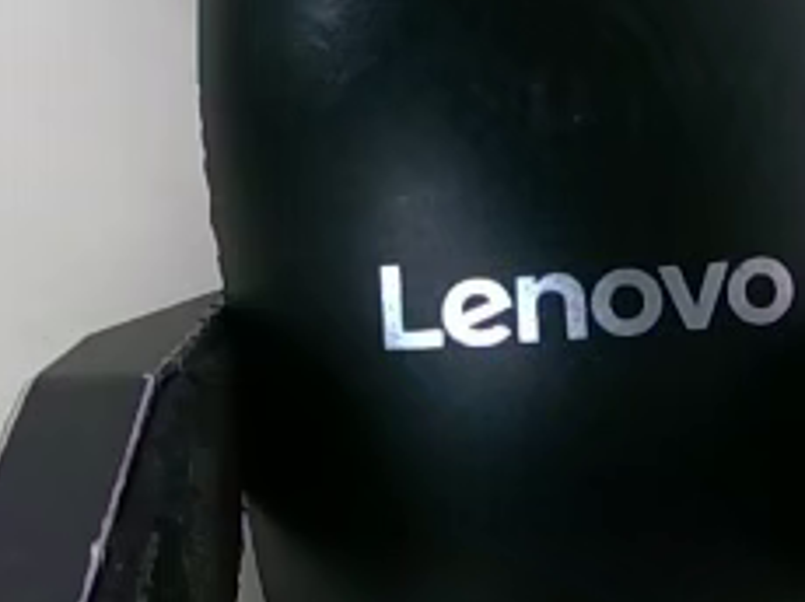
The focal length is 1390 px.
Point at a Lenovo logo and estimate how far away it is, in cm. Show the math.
Pixel: (484, 313)
Opposite edges: (383, 309), (793, 297)
Size in pixels = √((793 − 383)² + (309 − 297)²) = 410 px
Real size ≈ 2.6 cm
Distance from the camera = focal length × real size / size in pixels = 1390 × 2.6 / 410 = 8.8 cm
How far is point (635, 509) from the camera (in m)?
0.086
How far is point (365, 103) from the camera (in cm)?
9.2
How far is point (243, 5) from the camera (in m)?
0.101
